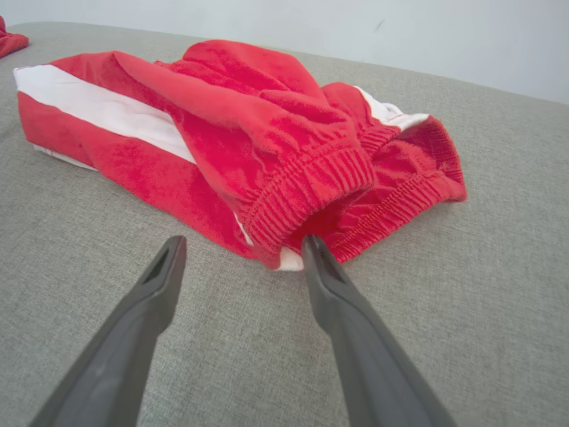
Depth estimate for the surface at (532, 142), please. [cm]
about 24.4 cm
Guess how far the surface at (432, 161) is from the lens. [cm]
about 16.2 cm
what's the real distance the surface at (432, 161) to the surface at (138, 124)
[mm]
about 175 mm
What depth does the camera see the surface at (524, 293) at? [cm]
about 15.6 cm
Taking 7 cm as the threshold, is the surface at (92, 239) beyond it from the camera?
yes
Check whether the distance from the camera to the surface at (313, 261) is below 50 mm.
no
